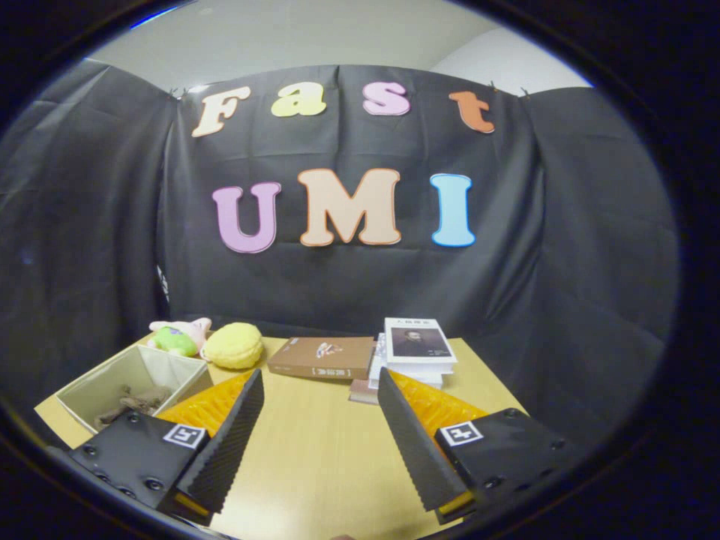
### What's the depth to the surface at x=283, y=107? Tell me briefly.
Somewhere near 0.785 metres.

### What's the depth to the surface at x=159, y=270? Tell me briefly.
Somewhere near 0.861 metres.

### What's the depth to the surface at x=196, y=381? Tell me briefly.
Somewhere near 0.294 metres.

### What's the depth to the surface at x=518, y=277? Tell me briefly.
Somewhere near 0.892 metres.

### What's the depth to the surface at x=511, y=382? Tell me briefly.
Somewhere near 0.948 metres.

